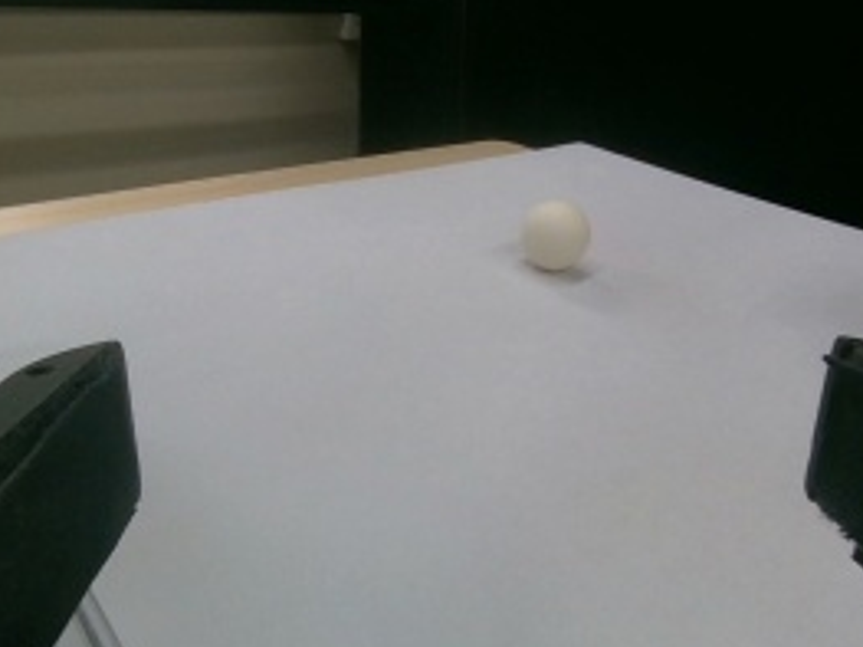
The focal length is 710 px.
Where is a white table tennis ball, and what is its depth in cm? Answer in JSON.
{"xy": [556, 231], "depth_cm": 39.5}
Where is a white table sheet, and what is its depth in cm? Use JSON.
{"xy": [480, 520], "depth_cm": 23.1}
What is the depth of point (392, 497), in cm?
23.6
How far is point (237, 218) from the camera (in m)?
0.441
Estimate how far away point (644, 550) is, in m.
0.227
